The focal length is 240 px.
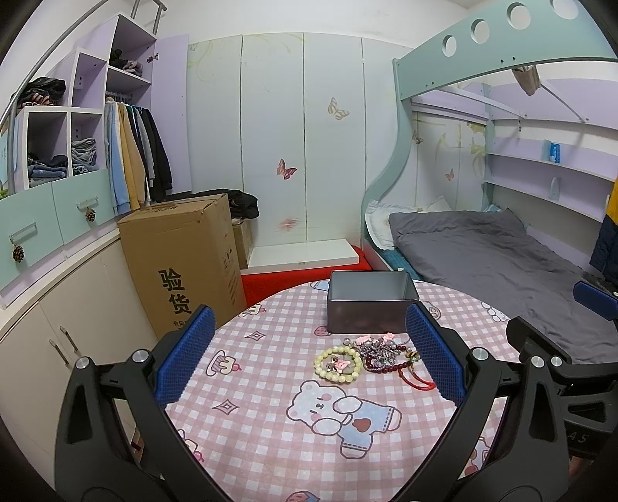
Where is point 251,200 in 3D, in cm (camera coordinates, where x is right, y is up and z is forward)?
(-33.1, 21.0, 131.2)

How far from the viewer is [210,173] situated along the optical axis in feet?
4.57

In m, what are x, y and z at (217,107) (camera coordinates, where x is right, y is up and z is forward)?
(-0.584, 0.813, 1.258)

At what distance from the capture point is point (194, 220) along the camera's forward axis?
77.3 cm

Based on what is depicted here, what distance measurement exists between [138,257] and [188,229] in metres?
0.29

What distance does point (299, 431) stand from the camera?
0.20 metres

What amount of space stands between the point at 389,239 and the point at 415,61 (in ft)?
3.62

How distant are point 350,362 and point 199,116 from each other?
1.54 metres

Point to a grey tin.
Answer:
(370, 304)

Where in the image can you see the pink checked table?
(270, 443)

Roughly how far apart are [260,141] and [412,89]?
3.272 feet

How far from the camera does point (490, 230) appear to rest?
1198mm

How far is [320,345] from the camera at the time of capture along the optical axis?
13.45 inches

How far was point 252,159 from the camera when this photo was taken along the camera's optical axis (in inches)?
55.28

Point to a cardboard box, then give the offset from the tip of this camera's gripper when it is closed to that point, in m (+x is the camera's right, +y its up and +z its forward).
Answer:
[181, 262], offset (-0.498, -0.060, 0.695)

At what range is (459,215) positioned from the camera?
1323 mm

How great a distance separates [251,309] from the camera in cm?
43.4

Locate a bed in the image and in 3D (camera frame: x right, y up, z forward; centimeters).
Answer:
(502, 262), at (93.3, -12.0, 88.2)

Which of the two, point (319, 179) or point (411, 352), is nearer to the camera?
point (411, 352)

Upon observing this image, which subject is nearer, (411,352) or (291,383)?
(291,383)

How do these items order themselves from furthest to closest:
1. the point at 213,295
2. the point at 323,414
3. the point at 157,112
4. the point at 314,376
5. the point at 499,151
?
1. the point at 499,151
2. the point at 157,112
3. the point at 213,295
4. the point at 314,376
5. the point at 323,414
